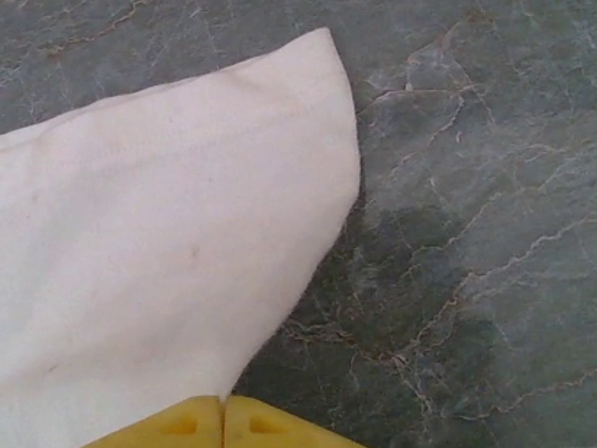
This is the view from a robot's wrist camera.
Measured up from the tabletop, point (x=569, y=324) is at 0.000 meters.
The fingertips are 0.079 meters off the tabletop.
